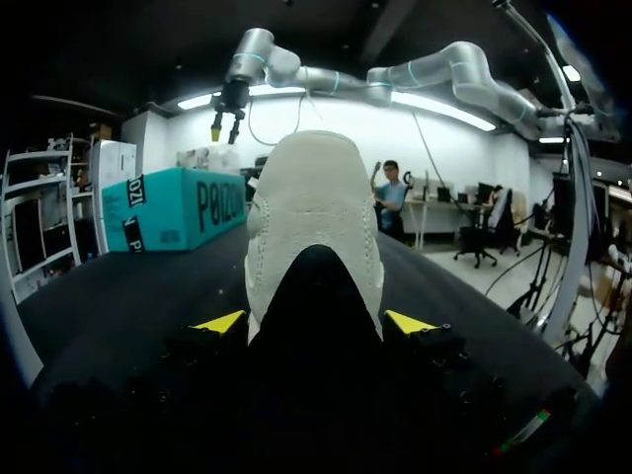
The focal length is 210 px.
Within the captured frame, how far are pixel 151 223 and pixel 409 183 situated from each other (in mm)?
2400

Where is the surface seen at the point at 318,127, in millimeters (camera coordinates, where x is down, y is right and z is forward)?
(-1842, 32, 3001)

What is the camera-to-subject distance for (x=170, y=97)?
2.24 m

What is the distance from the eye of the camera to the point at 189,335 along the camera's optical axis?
0.06 meters

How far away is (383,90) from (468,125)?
14.028 ft

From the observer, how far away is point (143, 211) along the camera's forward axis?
0.31 meters

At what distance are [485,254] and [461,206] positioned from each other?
42.69 inches

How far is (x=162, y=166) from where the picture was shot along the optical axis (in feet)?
9.37

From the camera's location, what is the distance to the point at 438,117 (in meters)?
2.99

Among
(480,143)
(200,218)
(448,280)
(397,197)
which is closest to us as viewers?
(448,280)

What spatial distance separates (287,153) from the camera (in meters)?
0.08

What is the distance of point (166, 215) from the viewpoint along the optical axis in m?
0.31

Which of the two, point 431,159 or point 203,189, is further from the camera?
point 431,159

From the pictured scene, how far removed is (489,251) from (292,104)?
13.427 ft

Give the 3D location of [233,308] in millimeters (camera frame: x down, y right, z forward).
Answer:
(58, -73, 166)

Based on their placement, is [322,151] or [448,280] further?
[448,280]

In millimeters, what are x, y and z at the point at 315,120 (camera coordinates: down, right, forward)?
(-1964, -16, 2970)

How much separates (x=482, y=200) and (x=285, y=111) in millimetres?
4111

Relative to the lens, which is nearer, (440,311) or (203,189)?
(440,311)

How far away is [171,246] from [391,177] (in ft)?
7.17

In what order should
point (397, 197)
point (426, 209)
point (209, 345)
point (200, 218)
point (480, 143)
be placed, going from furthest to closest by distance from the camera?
1. point (480, 143)
2. point (426, 209)
3. point (397, 197)
4. point (200, 218)
5. point (209, 345)

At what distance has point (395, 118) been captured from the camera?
3003 mm

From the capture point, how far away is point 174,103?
236.6 cm
